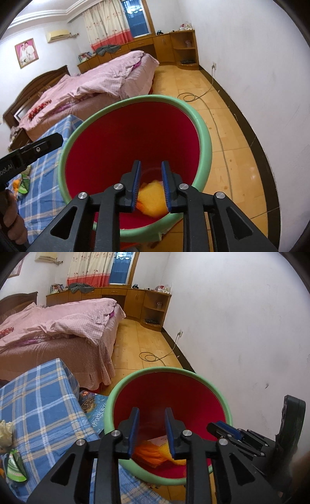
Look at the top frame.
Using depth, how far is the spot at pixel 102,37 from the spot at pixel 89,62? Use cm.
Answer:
84.5
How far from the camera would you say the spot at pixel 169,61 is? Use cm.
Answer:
239.5
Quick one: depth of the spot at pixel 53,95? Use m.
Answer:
1.476
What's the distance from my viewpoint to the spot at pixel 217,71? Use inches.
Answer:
44.1
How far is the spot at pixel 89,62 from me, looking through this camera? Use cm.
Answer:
262.3
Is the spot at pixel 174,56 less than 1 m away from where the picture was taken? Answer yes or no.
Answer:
No.
